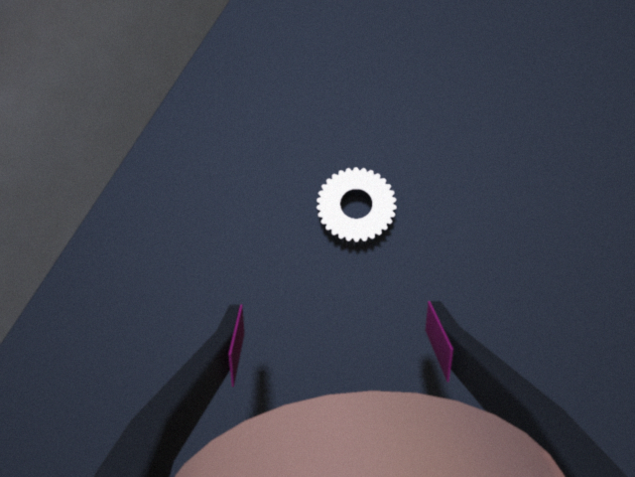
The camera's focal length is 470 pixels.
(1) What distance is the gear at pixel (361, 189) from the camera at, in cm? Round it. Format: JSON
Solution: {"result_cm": 22}
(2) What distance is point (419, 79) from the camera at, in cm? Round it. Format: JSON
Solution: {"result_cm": 25}
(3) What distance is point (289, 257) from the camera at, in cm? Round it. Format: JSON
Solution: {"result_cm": 22}
